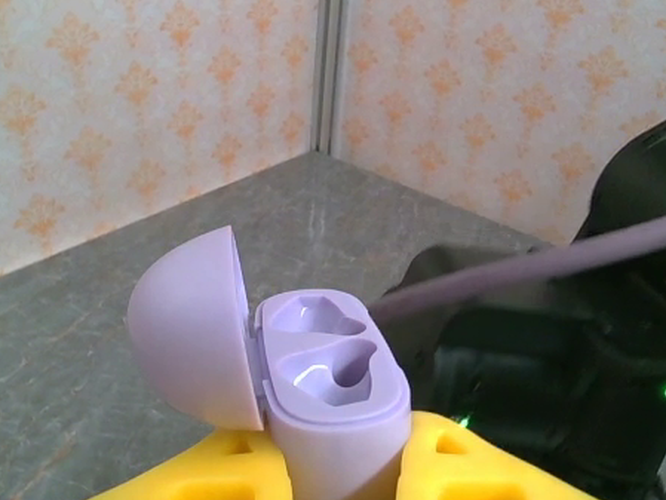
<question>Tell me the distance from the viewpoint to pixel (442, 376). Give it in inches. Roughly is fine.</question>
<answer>7 in</answer>
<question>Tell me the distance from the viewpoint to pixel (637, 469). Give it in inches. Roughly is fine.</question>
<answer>8 in</answer>
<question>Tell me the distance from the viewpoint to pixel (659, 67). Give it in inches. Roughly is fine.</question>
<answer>26 in</answer>
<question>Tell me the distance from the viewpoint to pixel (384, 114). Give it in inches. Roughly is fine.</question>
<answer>36 in</answer>
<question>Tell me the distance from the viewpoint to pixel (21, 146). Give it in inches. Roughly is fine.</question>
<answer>24 in</answer>
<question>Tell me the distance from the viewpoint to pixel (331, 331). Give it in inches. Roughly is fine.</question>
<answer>4 in</answer>
